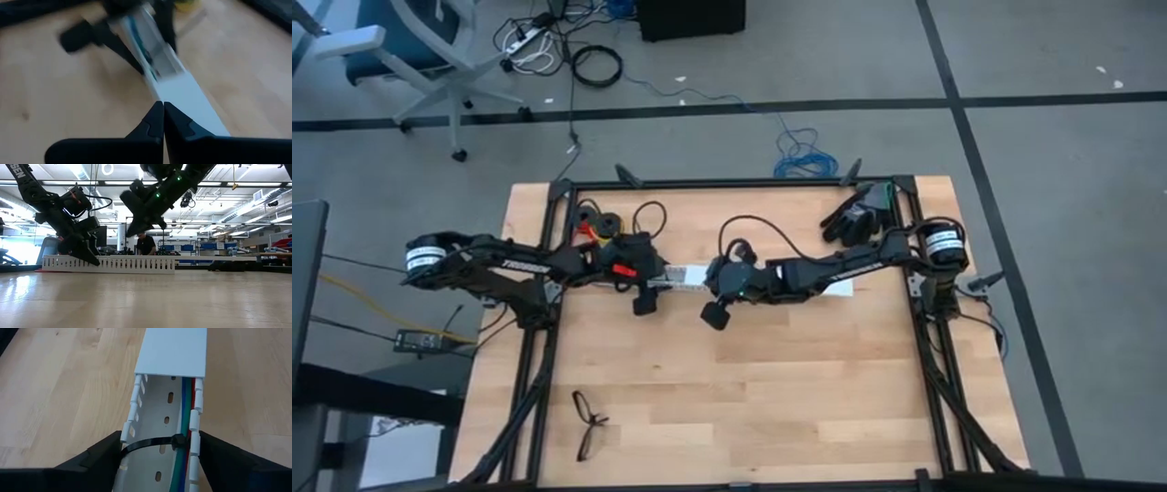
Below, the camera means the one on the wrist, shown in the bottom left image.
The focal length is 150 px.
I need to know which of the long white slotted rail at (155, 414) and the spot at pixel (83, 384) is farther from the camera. the spot at pixel (83, 384)
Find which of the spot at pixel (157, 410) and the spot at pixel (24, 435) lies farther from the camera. the spot at pixel (24, 435)
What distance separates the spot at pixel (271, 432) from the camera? 12.7 cm
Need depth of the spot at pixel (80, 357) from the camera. 20.7 cm
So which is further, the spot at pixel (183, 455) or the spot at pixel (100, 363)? the spot at pixel (100, 363)
